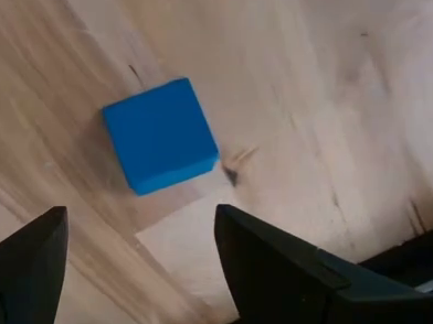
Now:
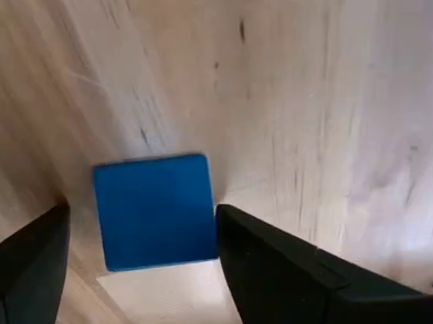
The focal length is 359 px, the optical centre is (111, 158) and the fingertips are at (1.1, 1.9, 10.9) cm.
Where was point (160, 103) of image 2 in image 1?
[137, 38]
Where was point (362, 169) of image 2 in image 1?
[329, 69]
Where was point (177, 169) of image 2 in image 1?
[167, 95]
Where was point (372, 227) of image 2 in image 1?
[368, 127]
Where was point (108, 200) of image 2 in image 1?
[121, 136]
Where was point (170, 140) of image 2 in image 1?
[154, 70]
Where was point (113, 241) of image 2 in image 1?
[134, 170]
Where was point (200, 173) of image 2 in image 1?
[188, 95]
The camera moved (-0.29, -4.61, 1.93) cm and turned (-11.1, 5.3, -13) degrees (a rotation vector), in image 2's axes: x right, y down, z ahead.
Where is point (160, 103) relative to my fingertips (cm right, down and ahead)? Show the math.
Same point in image 1: (137, 38)
Lens distortion: small
With the camera's turn undone = (137, 38) rotated by (11.1, -5.3, 13) degrees = (142, -38)
Shift in y = -38 − 103 = -141 px
Pixels from centre = -38 − 158 = -196 px
Depth = (focal length × move down − pixels from centre × move ahead) / shift = (359 × (-4.61) − (-196) × 1.93) / (-141) = (-1654.99 − (-378.28)) / (-141) = -1276.71 / (-141) = 9.1 cm
Right of the camera = (x − centre x) × depth / focal length = (160 − 111) × 9.1 / 359 = 1.2 cm
Down from the camera = (y − centre y) × depth / focal length = (103 − 158) × 9.1 / 359 = -1.4 cm
Offset = (right, down, depth) − fingertips = (1.2, -1.4, 9.1) − (1.1, 1.9, 10.9) = (0.1, -3.3, -1.8) cm
Between the fingers? no
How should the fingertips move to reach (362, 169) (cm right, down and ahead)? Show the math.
Same point in image 1: (329, 69)
Lens distortion: small
With the camera's turn undone = (329, 69) rotated by (11.1, -5.3, 13) degrees = (318, 48)
Shift in y = 48 − 169 = -121 px
Pixels from centre = 48 − 158 = -110 px
Depth = (focal length × move down − pixels from centre × move ahead) / shift = (359 × (-4.61) − (-110) × 1.93) / (-121) = (-1654.99 − (-212.3)) / (-121) = -1442.69 / (-121) = 11.9 cm
Right of the camera = (x − centre x) × depth / focal length = (362 − 111) × 11.9 / 359 = 8.3 cm
Down from the camera = (y − centre y) × depth / focal length = (169 − 158) × 11.9 / 359 = 0.4 cm
Offset = (right, down, depth) − fingertips = (8.3, 0.4, 11.9) − (1.1, 1.9, 10.9) = (7.2, -1.5, 1.0) cm
Between the fingers? no
